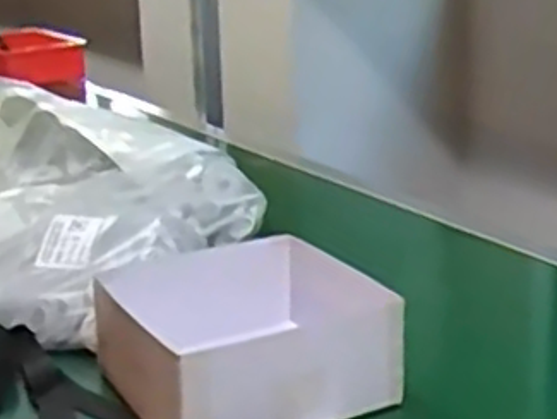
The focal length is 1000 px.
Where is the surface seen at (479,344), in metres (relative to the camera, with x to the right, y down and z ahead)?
(0.489, 0.329, 2.438)

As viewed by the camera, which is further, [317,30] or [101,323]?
[317,30]

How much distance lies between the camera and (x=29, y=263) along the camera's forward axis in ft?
3.275

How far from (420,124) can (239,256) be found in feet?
5.080

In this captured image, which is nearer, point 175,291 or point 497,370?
point 175,291

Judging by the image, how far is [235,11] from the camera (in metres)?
1.859

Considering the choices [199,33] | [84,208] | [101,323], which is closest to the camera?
[101,323]

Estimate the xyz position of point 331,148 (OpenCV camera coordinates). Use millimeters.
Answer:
(120, -138, 2267)

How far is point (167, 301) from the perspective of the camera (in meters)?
0.948

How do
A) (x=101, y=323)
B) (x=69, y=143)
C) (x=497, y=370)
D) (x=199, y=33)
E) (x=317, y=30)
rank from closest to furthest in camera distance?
(x=101, y=323) → (x=69, y=143) → (x=199, y=33) → (x=317, y=30) → (x=497, y=370)

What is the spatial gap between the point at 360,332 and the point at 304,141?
1.409m

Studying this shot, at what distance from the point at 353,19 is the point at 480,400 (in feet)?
3.188

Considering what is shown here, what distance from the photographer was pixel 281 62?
6.778 ft

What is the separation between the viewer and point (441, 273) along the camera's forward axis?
2.365 m

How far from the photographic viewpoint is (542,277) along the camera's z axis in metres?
2.550

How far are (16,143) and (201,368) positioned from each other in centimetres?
76.5

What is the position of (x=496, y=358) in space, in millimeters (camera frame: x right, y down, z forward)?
(537, 366, 2462)

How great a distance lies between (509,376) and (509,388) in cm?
2.9

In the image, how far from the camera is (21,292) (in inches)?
38.79

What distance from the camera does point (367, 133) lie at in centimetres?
234.6

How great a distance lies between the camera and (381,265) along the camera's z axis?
2243 mm

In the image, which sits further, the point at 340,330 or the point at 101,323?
the point at 101,323

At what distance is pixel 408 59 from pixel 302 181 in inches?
20.41
